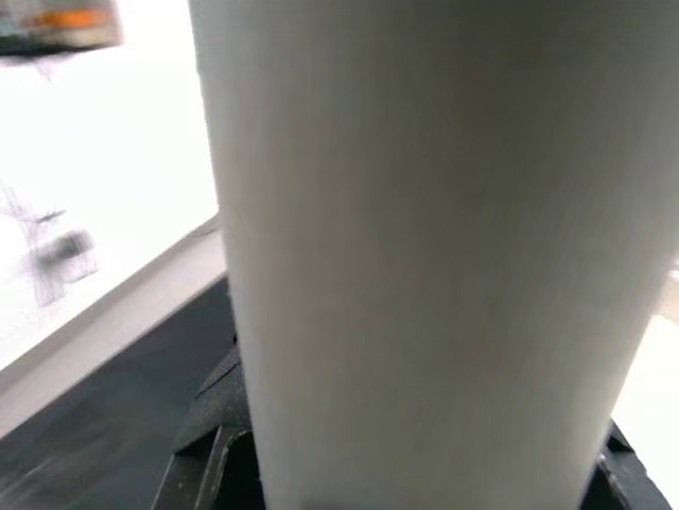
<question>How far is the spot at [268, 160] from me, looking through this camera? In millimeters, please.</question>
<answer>45 mm.</answer>
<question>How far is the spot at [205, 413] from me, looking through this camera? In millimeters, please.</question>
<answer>67 mm.</answer>
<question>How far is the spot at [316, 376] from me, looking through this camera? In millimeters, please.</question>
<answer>54 mm.</answer>
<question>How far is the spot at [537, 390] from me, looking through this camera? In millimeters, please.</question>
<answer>51 mm.</answer>
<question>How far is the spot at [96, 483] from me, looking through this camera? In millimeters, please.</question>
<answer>226 mm.</answer>
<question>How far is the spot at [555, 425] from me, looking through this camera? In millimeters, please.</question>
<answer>55 mm.</answer>
